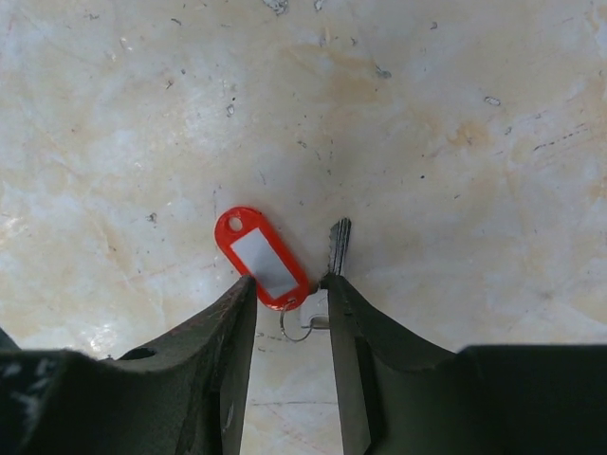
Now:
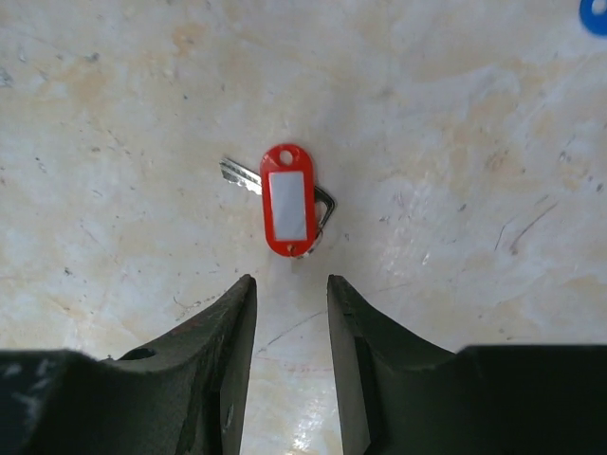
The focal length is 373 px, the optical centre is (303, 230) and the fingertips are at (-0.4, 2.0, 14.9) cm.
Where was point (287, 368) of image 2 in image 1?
[284, 429]
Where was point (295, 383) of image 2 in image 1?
[279, 443]
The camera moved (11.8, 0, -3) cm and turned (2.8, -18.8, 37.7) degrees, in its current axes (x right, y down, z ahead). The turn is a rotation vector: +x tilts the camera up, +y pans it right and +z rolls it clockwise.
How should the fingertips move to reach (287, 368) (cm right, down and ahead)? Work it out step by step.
Match in image 1: (284, 429)
Lens distortion: small
With the camera's turn undone = (284, 429) rotated by (-2.8, 18.8, -37.7) degrees = (553, 397)
Disparity in x = 553 - 287 = 266 px
Pixels from centre = 553 - 303 = 250 px
Depth = (focal length × move right - pixels from centre × move ahead) / disparity = (373 × 11.8 - 250 × (-3)) / 266 = (4401.4 - (-750)) / 266 = 5151.4 / 266 = 19.4 cm
Right of the camera = (x - centre x) × depth / focal length = (287 - 303) × 19.4 / 373 = -0.8 cm
Down from the camera = (y - centre y) × depth / focal length = (368 - 230) × 19.4 / 373 = 7.2 cm
From the fingertips = (right, down, depth) - fingertips = (-0.8, 7.2, 19.4) - (-0.4, 2.0, 14.9) = (-0.4, 5.2, 4.5) cm
Would the fingertips close on that exact spot? no
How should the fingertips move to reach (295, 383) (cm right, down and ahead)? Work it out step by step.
Match in image 1: (279, 443)
Lens distortion: small
With the camera's turn undone = (279, 443) rotated by (-2.8, 18.8, -37.7) degrees = (559, 413)
Disparity in x = 559 - 295 = 264 px
Pixels from centre = 559 - 303 = 256 px
Depth = (focal length × move right - pixels from centre × move ahead) / disparity = (373 × 11.8 - 256 × (-3)) / 264 = (4401.4 - (-768)) / 264 = 5169.4 / 264 = 19.6 cm
Right of the camera = (x - centre x) × depth / focal length = (295 - 303) × 19.6 / 373 = -0.4 cm
Down from the camera = (y - centre y) × depth / focal length = (383 - 230) × 19.6 / 373 = 8.0 cm
From the fingertips = (right, down, depth) - fingertips = (-0.4, 8.0, 19.6) - (-0.4, 2.0, 14.9) = (0.0, 6.0, 4.7) cm
Would the fingertips close on that exact spot? no
